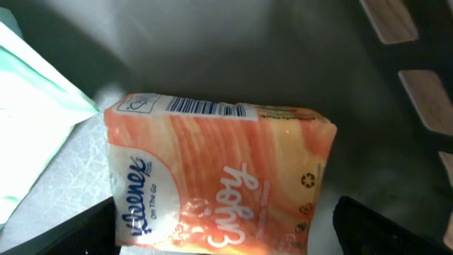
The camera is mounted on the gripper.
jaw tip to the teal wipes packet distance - 0.075m
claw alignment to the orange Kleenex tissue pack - left 0.002m and up 0.031m
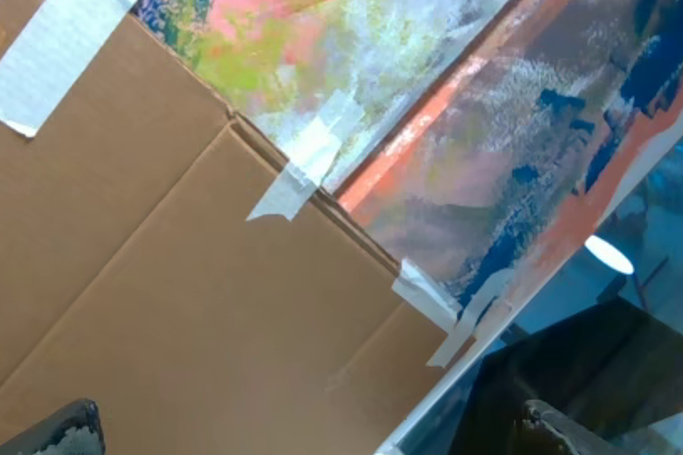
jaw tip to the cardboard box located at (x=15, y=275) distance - 0.441m
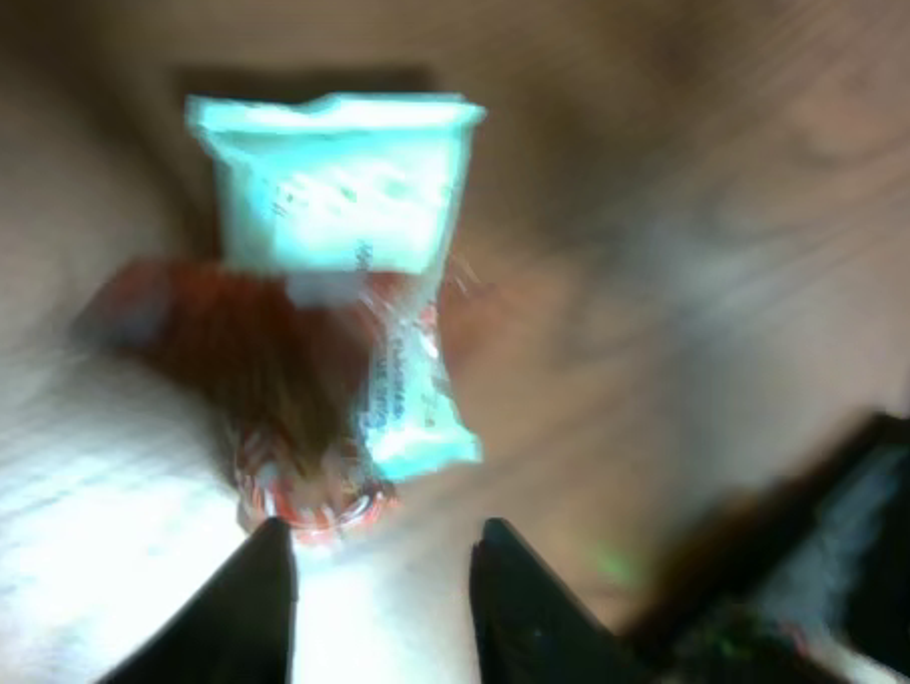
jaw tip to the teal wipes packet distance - 0.123m
